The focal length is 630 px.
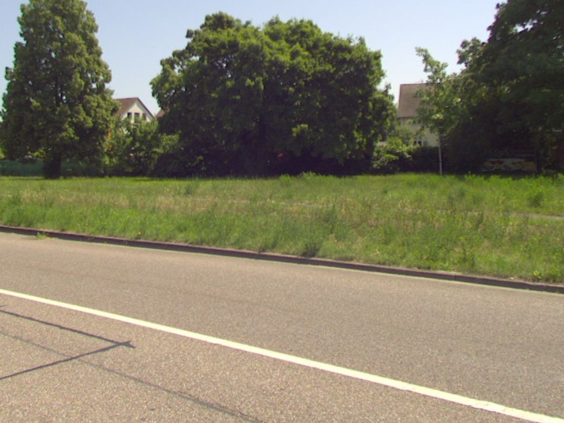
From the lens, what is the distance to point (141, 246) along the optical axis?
36.9 feet

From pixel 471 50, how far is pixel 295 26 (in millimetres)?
10356

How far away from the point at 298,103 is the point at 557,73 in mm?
13293

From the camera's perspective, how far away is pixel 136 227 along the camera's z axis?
11.6m

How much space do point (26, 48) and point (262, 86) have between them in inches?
872

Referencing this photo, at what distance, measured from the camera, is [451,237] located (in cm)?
992

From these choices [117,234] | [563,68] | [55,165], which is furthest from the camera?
[55,165]

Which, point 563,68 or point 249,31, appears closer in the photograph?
point 563,68

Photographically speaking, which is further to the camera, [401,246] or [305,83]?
[305,83]

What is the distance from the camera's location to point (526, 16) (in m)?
33.4

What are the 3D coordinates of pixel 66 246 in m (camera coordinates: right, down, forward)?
(-4.18, 0.66, 11.93)

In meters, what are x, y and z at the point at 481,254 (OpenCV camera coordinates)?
(2.65, 0.55, 8.92)

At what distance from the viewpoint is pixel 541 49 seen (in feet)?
109

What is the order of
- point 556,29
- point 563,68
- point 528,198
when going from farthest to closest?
point 556,29
point 563,68
point 528,198

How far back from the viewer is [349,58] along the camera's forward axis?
3693 cm

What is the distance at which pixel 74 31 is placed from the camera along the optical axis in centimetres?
4836

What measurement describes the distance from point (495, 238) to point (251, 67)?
26484 mm

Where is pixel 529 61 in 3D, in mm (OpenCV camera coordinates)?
(11903, -7120, 31385)

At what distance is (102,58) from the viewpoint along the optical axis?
4770 centimetres

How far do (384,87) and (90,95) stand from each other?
24.3 meters

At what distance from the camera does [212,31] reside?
138 feet

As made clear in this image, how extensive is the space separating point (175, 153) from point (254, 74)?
672 inches

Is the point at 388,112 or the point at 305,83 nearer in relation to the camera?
the point at 305,83
